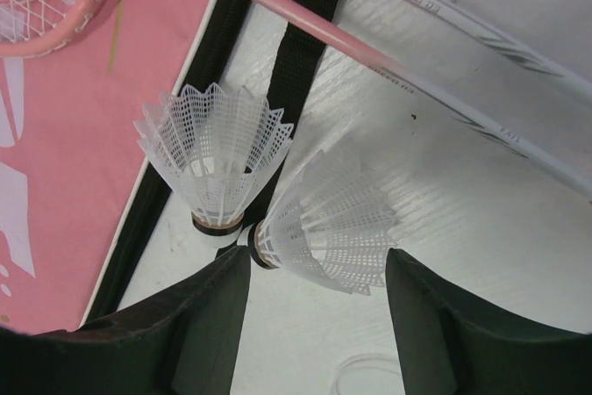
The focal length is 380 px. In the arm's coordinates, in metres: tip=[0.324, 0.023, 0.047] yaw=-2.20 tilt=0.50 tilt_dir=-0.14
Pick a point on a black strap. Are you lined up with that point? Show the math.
Black strap: at (303, 48)
Where the gripper would land: (338, 211)
Error right in the image ≈ -0.019 m
Error up in the image ≈ 0.073 m
Image right, in the arm's axes = (cos(yaw), sin(yaw)) = (cos(-2.20), sin(-2.20)) = (-0.589, -0.808)
Image up, in the arm's axes = (-sin(yaw), cos(yaw)) = (0.808, -0.589)
Move = error right × image right + error up × image up = -0.019 × (-0.589, -0.808) + 0.073 × (0.808, -0.589) = (0.070, -0.028) m
Target = tip + move = (0.324, 0.023) + (0.070, -0.028) = (0.394, -0.005) m
Distance to move = √(0.070² + (-0.028)²) = 0.075 m
Lined up (within 0.02 m)? 0.075 ≥ 0.02, so no
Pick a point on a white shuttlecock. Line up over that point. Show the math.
White shuttlecock: at (214, 142)
Where the gripper would land: (338, 211)
Error right in the image ≈ -0.066 m
Error up in the image ≈ 0.028 m
Image right, in the arm's axes = (cos(yaw), sin(yaw)) = (cos(-2.20), sin(-2.20)) = (-0.589, -0.808)
Image up, in the arm's axes = (-sin(yaw), cos(yaw)) = (0.808, -0.589)
Move = error right × image right + error up × image up = -0.066 × (-0.589, -0.808) + 0.028 × (0.808, -0.589) = (0.061, 0.037) m
Target = tip + move = (0.324, 0.023) + (0.061, 0.037) = (0.385, 0.060) m
Distance to move = √(0.061² + 0.037²) = 0.071 m
Lined up to begin with (within 0.02 m)? 0.071 ≥ 0.02, so no
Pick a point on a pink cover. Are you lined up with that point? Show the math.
Pink cover: at (49, 156)
Where the gripper would land: (338, 211)
Error right in the image ≈ -0.165 m
Error up in the image ≈ 0.016 m
Image right, in the arm's axes = (cos(yaw), sin(yaw)) = (cos(-2.20), sin(-2.20)) = (-0.589, -0.808)
Image up, in the arm's axes = (-sin(yaw), cos(yaw)) = (0.808, -0.589)
Move = error right × image right + error up × image up = -0.165 × (-0.589, -0.808) + 0.016 × (0.808, -0.589) = (0.110, 0.124) m
Target = tip + move = (0.324, 0.023) + (0.110, 0.124) = (0.434, 0.147) m
Distance to move = √(0.110² + 0.124²) = 0.166 m
Lined up (within 0.02 m)? 0.166 ≥ 0.02, so no
